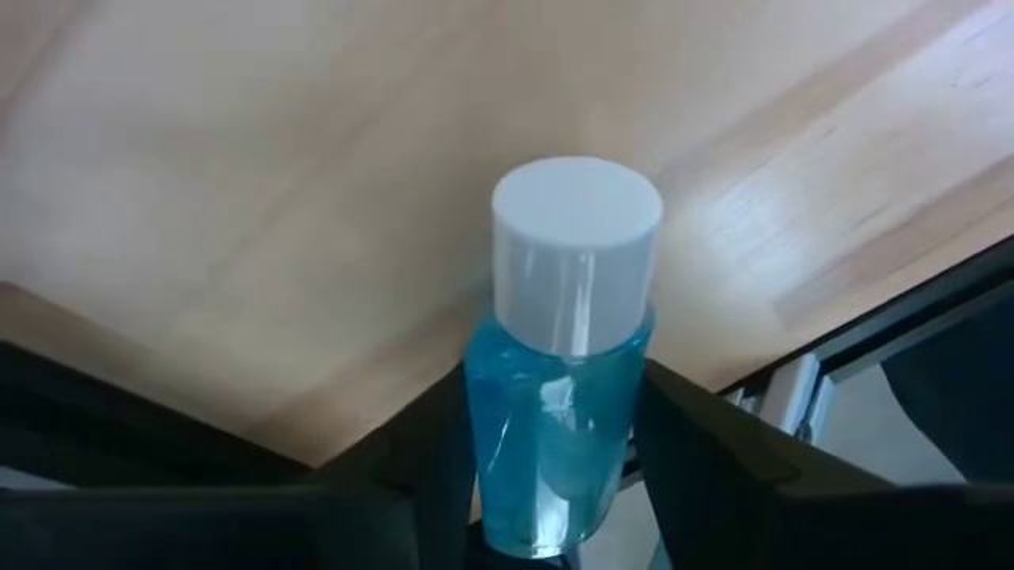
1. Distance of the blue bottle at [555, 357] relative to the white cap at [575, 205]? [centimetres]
2.3 centimetres
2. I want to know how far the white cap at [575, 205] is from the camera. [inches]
2.7 inches
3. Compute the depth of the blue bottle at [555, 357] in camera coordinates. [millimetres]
77 millimetres
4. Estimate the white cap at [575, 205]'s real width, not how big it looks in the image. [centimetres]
2.2 centimetres
